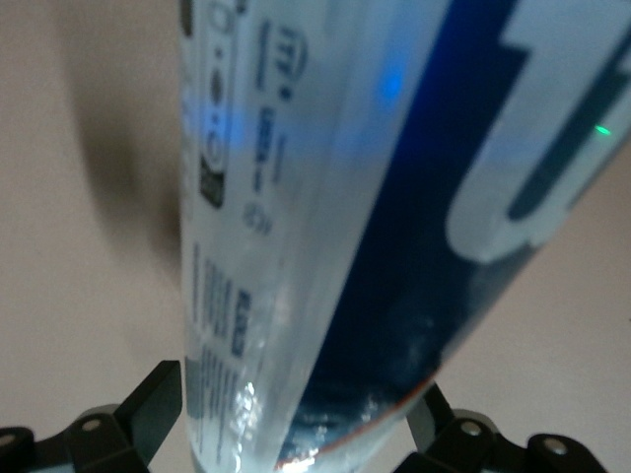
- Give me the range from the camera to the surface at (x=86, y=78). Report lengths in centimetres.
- The camera is 10.3 centimetres from the surface at (x=86, y=78).
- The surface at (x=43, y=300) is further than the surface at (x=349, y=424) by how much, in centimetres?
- By about 7.8 centimetres.
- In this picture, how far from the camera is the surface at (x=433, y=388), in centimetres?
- That's 12.9 centimetres.
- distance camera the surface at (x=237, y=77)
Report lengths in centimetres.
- Estimated at 4.7 centimetres.
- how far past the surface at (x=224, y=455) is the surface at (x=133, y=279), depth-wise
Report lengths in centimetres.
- The gap is 5.1 centimetres.
